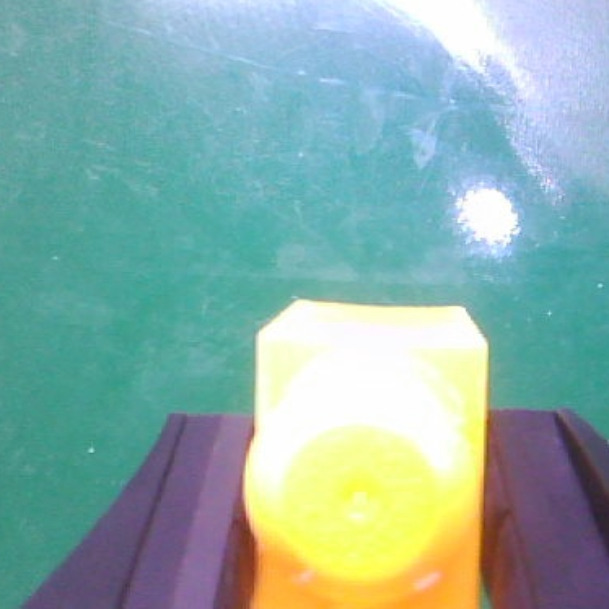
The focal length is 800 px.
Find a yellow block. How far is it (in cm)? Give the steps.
Pixel: (367, 450)
Opposite edges: (244, 486), (480, 494)
Size in pixels = √((480 - 244)² + (494 - 486)²) = 236 px
Real size ≈ 2.8 cm
Depth = focal length · real size / size in pixels = 800 · 2.8 / 236 = 9.5 cm
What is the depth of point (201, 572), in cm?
8.3
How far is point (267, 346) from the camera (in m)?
0.111
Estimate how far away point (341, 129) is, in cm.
32.1
